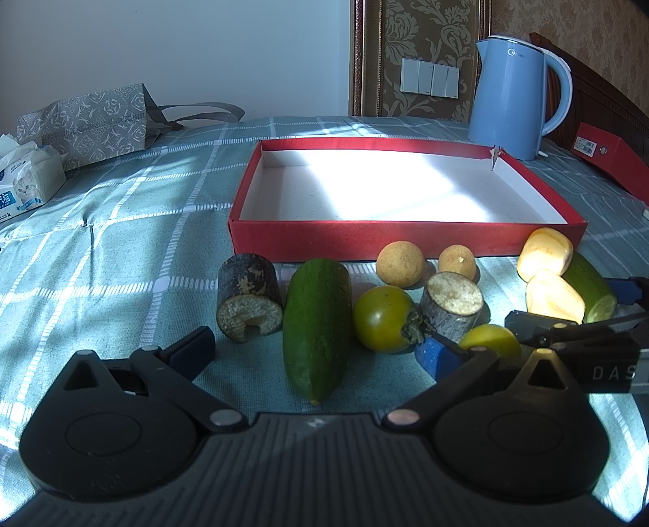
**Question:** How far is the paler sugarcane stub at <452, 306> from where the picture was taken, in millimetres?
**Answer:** Roughly 133 millimetres

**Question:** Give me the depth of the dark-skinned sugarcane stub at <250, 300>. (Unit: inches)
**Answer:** Roughly 5.5 inches

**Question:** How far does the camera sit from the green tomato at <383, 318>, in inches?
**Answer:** Roughly 5.2 inches

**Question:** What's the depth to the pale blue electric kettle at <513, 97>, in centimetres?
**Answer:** Roughly 39.9 centimetres

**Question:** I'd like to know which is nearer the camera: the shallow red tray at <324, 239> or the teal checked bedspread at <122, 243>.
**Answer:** The shallow red tray

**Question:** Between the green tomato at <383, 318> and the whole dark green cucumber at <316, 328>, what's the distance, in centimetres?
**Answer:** Roughly 3.1 centimetres

